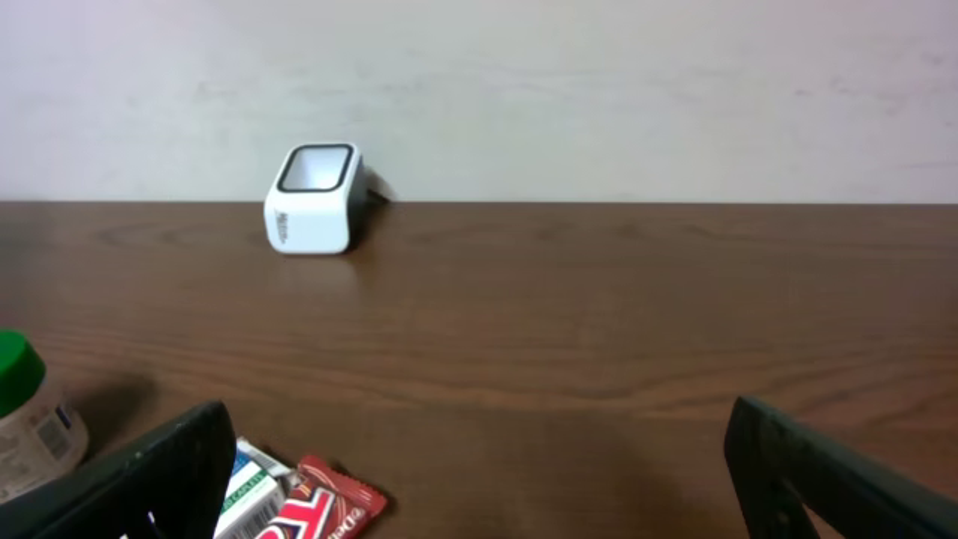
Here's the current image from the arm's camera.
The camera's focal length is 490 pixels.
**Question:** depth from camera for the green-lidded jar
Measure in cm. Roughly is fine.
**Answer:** The camera is 27 cm from the green-lidded jar.

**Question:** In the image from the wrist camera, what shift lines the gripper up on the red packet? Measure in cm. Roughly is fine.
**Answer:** 7 cm left and 13 cm down in the tool frame.

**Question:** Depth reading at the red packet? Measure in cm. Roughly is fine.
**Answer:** Around 23 cm.

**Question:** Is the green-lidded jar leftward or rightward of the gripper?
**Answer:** Left, judging by the image.

